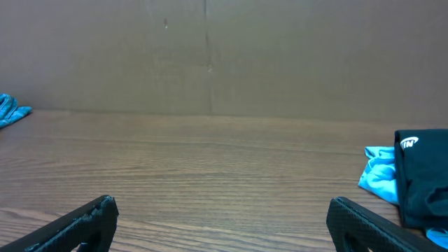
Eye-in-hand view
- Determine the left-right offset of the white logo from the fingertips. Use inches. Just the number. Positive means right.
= 11.4
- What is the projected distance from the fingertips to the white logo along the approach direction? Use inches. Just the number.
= 9.4
